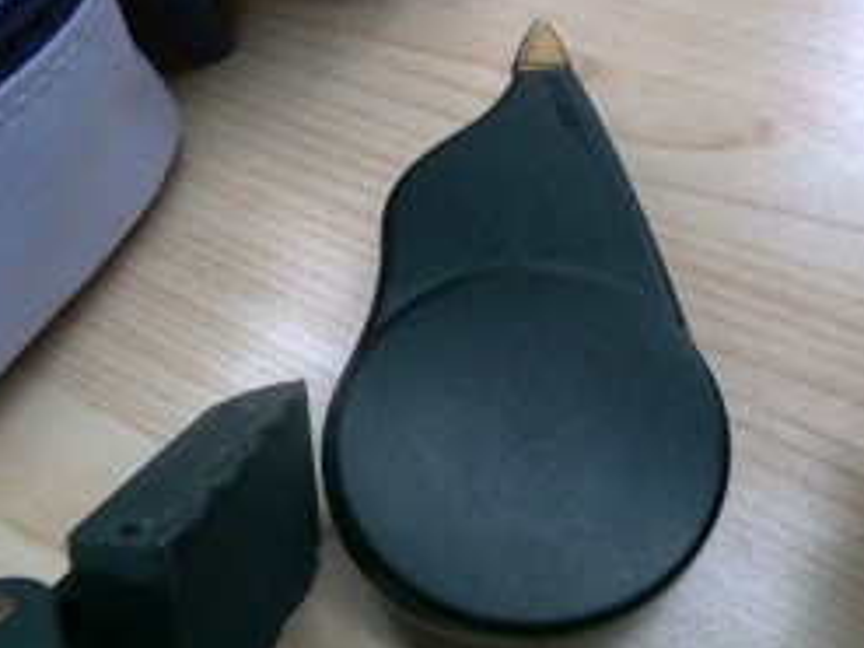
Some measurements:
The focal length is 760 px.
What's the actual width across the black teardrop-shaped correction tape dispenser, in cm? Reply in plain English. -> roughly 4.9 cm
